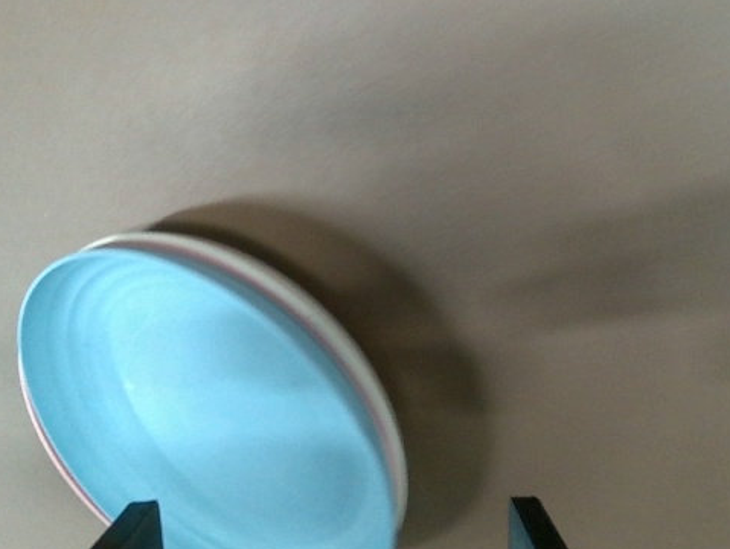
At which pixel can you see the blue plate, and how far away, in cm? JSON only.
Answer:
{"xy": [206, 427], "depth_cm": 28.7}

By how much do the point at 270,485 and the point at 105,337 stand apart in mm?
105

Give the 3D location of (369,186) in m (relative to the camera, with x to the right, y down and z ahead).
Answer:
(0.002, -0.032, 0.218)

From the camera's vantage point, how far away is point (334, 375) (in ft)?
0.67

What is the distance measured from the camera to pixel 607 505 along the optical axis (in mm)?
236

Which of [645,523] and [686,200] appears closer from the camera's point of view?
[686,200]

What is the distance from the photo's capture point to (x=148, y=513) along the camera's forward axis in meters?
0.14

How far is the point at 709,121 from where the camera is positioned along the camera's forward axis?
0.17 m

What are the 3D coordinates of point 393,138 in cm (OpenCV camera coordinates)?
(1.0, -4.7, 20.6)

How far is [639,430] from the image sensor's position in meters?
0.22

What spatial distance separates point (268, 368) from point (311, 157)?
0.09 meters

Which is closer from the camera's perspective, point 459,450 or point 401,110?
point 401,110

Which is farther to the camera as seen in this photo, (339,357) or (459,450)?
(459,450)

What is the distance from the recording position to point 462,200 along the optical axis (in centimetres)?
20.7

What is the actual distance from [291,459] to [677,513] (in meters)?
0.16

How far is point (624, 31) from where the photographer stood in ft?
0.55

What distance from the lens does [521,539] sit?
0.13 m

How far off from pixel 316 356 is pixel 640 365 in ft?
0.38
